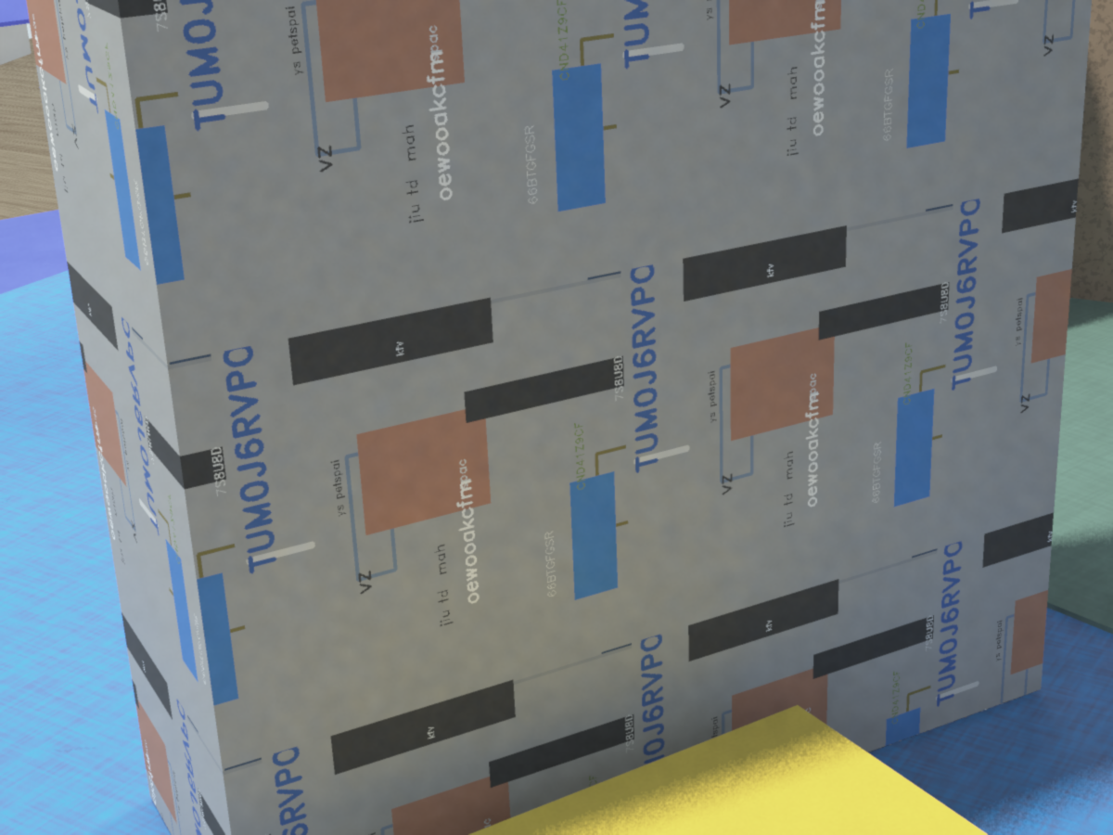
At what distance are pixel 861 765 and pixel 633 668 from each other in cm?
4.2

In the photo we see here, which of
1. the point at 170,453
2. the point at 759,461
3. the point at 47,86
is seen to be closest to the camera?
the point at 170,453

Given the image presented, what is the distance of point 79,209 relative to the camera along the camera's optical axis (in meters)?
0.271

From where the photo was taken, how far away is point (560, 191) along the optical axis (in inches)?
10.28

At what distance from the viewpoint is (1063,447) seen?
1.523ft

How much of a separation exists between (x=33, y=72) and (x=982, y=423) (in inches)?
205.18

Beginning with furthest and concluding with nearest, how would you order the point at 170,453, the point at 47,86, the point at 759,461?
the point at 759,461, the point at 47,86, the point at 170,453

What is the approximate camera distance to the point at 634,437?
283 mm

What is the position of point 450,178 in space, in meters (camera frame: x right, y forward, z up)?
(-0.016, 0.252, 0.035)

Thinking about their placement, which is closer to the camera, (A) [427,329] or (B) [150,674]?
(A) [427,329]

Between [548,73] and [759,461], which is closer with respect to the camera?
[548,73]

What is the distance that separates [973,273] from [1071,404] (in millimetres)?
201

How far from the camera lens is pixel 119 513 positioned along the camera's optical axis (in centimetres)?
29.6

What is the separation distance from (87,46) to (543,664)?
0.404 ft

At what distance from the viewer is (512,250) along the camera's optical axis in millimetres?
260

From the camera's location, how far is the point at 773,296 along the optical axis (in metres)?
0.287

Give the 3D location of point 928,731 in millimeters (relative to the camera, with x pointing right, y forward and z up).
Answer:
(74, 341, -63)

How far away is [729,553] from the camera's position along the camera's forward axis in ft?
0.985

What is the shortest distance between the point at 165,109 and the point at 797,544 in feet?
0.457

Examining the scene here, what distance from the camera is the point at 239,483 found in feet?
0.824

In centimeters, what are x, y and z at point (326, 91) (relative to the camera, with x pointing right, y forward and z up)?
(-3.2, 23.8, 4.5)

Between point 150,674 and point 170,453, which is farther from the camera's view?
point 150,674

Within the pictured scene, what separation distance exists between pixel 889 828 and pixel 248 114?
14.6 centimetres
